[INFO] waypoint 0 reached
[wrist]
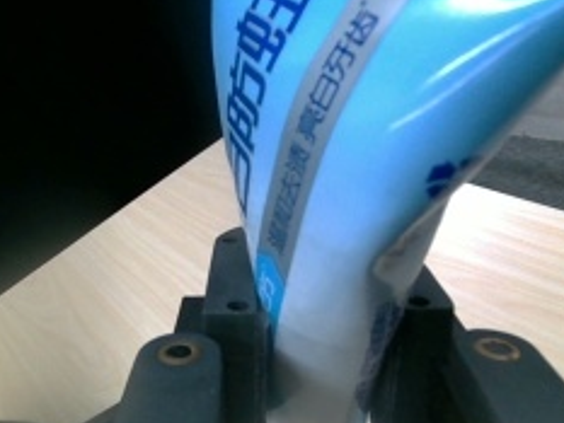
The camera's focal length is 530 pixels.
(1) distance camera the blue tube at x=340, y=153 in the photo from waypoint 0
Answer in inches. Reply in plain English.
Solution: The camera is separated from the blue tube at x=340, y=153 in the photo from waypoint 0 by 2.4 inches.
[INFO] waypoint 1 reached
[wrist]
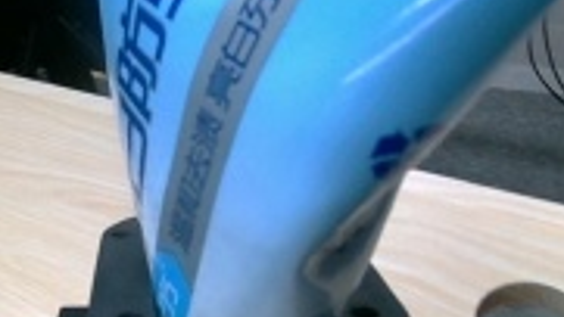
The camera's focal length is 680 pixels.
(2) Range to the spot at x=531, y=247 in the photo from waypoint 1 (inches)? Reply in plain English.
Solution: The spot at x=531, y=247 in the photo from waypoint 1 is at a depth of 15.3 inches.
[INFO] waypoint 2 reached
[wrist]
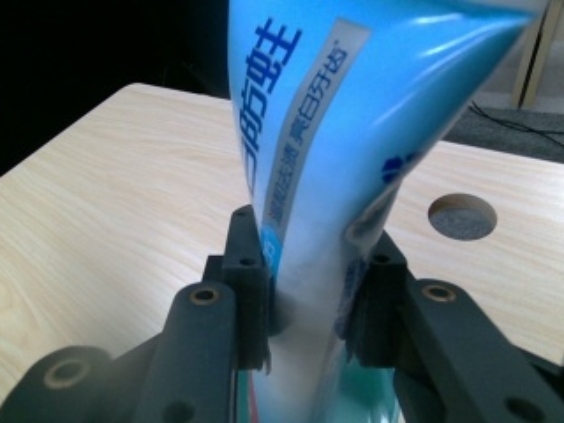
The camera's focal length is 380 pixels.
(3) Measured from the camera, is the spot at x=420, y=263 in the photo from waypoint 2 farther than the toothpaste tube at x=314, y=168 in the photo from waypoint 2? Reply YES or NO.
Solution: YES
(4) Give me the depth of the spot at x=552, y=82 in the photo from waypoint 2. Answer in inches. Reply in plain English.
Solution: The photo places the spot at x=552, y=82 in the photo from waypoint 2 at a depth of 50.2 inches.
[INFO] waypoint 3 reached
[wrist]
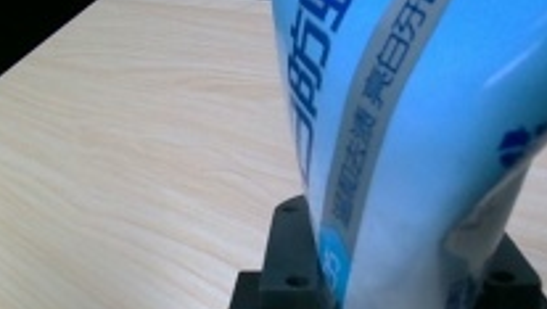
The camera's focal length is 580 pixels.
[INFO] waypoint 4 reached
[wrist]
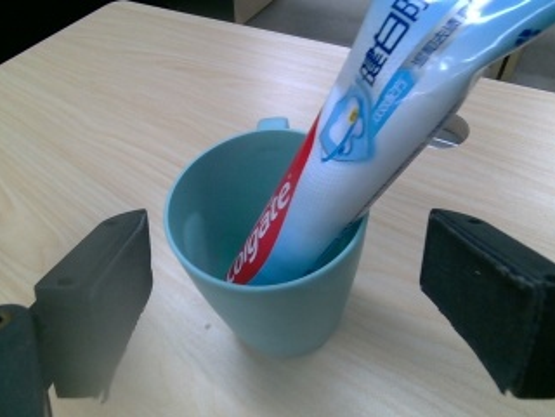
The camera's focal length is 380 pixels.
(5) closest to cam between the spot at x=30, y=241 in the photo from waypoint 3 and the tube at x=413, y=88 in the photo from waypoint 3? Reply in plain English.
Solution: Of the spot at x=30, y=241 in the photo from waypoint 3 and the tube at x=413, y=88 in the photo from waypoint 3, the one in front from the camera's view is the tube at x=413, y=88 in the photo from waypoint 3.
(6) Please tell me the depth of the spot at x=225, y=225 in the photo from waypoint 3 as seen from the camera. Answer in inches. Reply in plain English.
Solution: The depth at the spot at x=225, y=225 in the photo from waypoint 3 is 12.8 inches.
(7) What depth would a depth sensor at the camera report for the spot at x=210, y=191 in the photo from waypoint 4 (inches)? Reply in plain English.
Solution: The estimated depth of the spot at x=210, y=191 in the photo from waypoint 4 from the camera is 7.5 inches.
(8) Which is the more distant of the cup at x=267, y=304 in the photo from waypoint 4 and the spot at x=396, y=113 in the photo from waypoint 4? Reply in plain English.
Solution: Ranking the cup at x=267, y=304 in the photo from waypoint 4 and the spot at x=396, y=113 in the photo from waypoint 4 by depth, the farther comes out as the cup at x=267, y=304 in the photo from waypoint 4.
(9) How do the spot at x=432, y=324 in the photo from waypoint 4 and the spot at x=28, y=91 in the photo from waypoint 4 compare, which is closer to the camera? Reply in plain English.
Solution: Of the spot at x=432, y=324 in the photo from waypoint 4 and the spot at x=28, y=91 in the photo from waypoint 4, the camera is closer to the spot at x=432, y=324 in the photo from waypoint 4.
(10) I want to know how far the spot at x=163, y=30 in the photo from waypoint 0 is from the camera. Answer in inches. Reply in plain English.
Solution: The depth of the spot at x=163, y=30 in the photo from waypoint 0 is 37.4 inches.
